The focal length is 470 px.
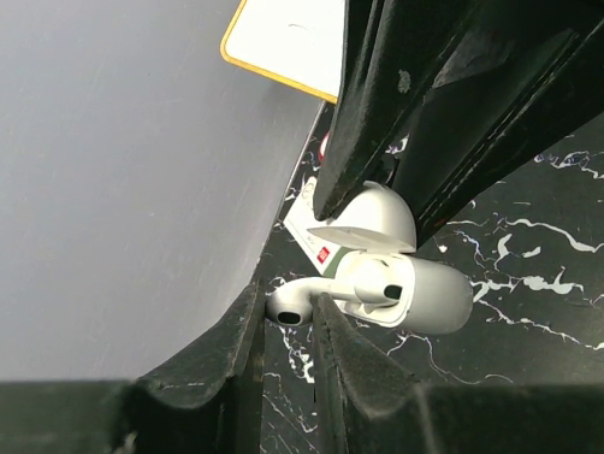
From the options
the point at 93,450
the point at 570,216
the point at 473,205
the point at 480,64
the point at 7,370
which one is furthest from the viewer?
the point at 7,370

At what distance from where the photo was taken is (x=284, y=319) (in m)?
0.137

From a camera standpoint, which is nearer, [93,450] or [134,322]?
[93,450]

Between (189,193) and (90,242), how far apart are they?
0.120m

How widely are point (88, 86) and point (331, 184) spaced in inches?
17.18

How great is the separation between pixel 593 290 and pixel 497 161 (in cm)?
16.5

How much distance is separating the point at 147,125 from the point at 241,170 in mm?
120

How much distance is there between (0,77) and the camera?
440 mm

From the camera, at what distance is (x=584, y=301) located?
0.820ft

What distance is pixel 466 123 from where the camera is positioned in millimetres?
131

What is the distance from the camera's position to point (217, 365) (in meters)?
0.085

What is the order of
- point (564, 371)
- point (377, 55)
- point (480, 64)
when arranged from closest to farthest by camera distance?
point (377, 55)
point (480, 64)
point (564, 371)

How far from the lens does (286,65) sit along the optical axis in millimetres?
463

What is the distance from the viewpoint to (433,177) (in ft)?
0.441

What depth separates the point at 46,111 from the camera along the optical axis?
1.520 ft

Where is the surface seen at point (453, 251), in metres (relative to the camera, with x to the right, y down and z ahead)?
(0.106, 0.017, 0.334)

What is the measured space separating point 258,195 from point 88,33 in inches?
9.88

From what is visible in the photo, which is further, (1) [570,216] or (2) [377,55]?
(1) [570,216]

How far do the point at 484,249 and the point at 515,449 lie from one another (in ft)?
0.991

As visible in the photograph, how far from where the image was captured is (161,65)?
0.515 m

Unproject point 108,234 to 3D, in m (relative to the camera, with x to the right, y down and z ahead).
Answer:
(-0.209, 0.008, 0.508)

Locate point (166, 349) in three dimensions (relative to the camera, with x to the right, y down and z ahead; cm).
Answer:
(-16.1, 14.6, 55.3)

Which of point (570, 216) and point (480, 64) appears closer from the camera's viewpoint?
point (480, 64)
